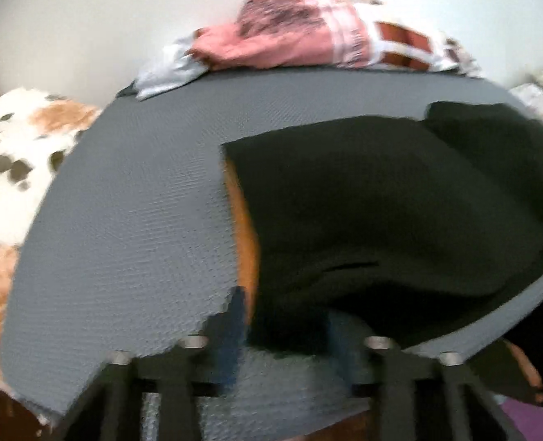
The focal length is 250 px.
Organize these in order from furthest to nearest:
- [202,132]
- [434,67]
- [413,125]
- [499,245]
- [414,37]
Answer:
[434,67], [414,37], [202,132], [413,125], [499,245]

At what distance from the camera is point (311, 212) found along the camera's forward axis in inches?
6.06

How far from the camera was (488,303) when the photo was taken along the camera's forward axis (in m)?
0.12

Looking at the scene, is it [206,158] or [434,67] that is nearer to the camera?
[206,158]

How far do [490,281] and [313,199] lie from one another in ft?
0.45

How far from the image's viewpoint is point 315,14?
361 millimetres

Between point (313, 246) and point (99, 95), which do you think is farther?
point (99, 95)

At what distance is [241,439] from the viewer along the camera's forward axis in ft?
0.31

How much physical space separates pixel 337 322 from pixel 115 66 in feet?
2.28

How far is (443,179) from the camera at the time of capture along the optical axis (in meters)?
0.16

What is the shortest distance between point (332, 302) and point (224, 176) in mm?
152

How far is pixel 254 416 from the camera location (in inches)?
4.10

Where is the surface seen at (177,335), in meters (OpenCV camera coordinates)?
(-0.059, 0.071, 0.137)

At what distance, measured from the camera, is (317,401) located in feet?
0.35

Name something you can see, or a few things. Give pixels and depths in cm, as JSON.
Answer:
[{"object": "pants", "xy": [386, 214], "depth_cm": 14.3}]

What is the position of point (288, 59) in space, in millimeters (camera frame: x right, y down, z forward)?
(28, -300, 397)

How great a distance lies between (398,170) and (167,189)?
0.652ft

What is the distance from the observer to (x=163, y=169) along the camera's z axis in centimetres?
24.3
